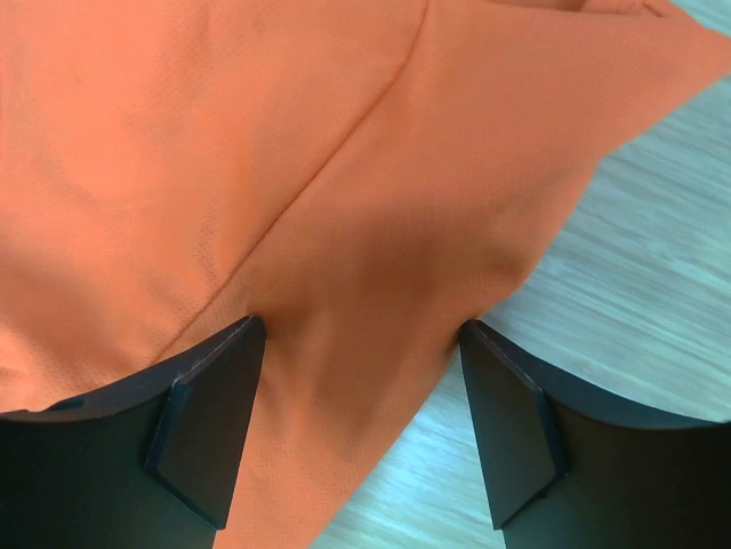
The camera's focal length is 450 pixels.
is the camera less than 20 centimeters away from pixel 711,264
Reply YES or NO.
YES

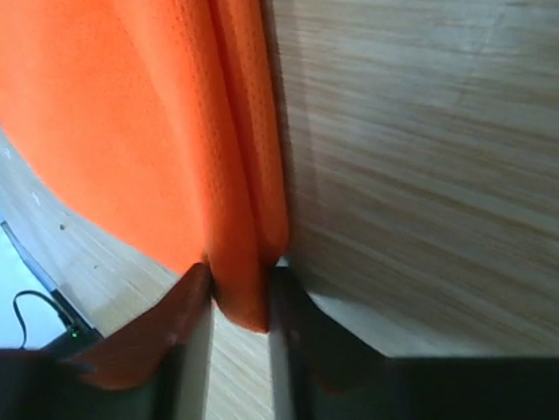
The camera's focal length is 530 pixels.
is the camera less than 5.8 centimeters away from pixel 406,387
Reply YES or NO.
YES

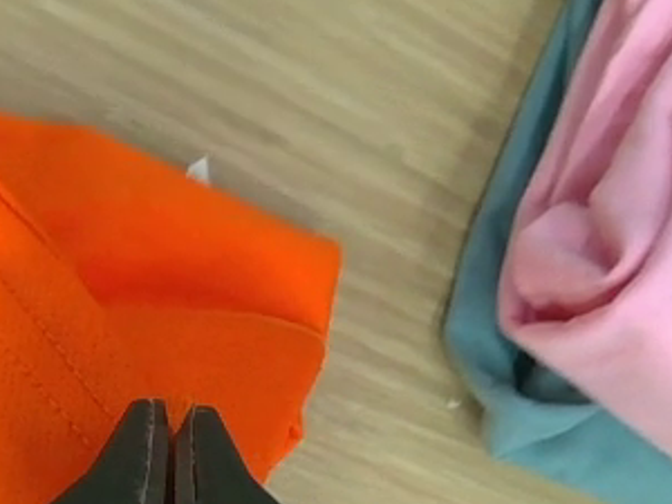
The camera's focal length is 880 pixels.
is the camera less than 14 centimeters away from pixel 500,234
Reply YES or NO.
NO

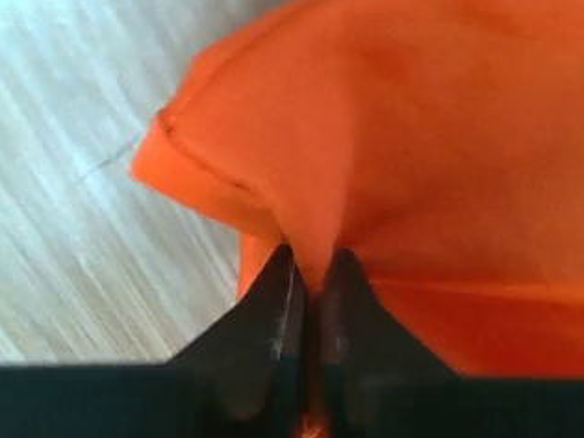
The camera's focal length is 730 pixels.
is the camera less than 20 centimeters away from pixel 28,84
Reply YES or NO.
YES

